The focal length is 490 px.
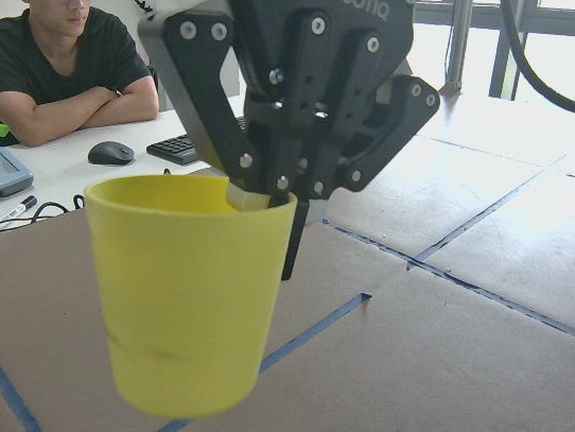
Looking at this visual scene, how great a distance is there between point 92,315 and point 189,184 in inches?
11.10

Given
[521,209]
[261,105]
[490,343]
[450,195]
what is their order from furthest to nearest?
[450,195]
[521,209]
[490,343]
[261,105]

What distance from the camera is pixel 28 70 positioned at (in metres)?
1.244

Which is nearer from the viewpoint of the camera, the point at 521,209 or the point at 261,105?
the point at 261,105

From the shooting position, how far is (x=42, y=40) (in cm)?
124.9

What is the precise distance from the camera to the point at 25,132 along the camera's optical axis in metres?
1.195

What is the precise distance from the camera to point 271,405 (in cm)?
38.0

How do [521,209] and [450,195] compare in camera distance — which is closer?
[521,209]

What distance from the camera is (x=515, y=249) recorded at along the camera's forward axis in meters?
0.585

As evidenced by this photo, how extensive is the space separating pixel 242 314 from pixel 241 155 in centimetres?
6.5

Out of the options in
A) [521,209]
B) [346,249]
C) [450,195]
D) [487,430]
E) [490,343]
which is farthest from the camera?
[450,195]

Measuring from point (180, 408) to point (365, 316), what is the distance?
0.294 m

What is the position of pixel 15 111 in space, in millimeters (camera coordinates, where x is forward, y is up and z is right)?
(1182, 251, -657)

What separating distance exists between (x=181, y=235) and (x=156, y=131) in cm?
119.4

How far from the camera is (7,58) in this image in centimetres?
120.5

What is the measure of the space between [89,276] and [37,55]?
37.77 inches

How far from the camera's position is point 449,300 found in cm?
49.7

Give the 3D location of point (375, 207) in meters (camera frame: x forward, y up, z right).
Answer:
(0.689, 0.012, 0.122)

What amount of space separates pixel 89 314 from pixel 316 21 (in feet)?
1.301

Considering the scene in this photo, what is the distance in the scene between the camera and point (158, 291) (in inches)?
7.63

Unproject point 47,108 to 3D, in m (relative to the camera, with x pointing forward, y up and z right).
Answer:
(1.231, 0.269, -0.603)

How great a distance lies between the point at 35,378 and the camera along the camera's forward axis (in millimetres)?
405

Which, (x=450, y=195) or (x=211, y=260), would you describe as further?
(x=450, y=195)
